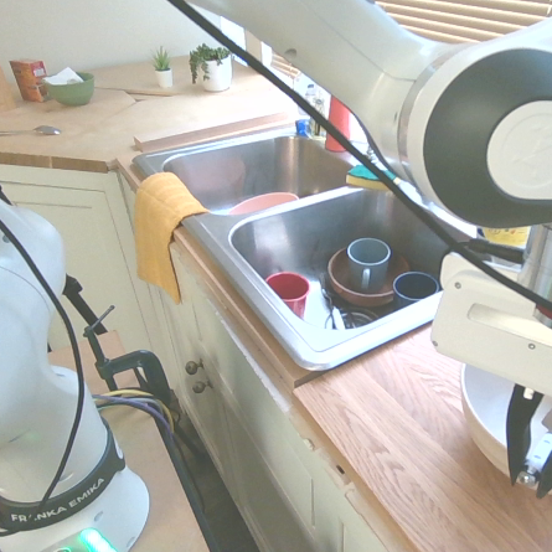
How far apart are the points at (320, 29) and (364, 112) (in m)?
0.060
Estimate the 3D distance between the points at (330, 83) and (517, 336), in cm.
21.7
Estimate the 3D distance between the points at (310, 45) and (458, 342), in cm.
23.6
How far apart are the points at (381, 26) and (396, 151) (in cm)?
8.8
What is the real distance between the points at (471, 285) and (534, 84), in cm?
16.7
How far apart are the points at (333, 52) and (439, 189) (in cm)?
13.1
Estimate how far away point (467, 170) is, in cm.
23.2
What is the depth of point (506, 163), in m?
0.229
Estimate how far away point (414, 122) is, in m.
0.252
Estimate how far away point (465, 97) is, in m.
0.224
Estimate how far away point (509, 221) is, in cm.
24.8
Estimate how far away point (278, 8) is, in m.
0.291
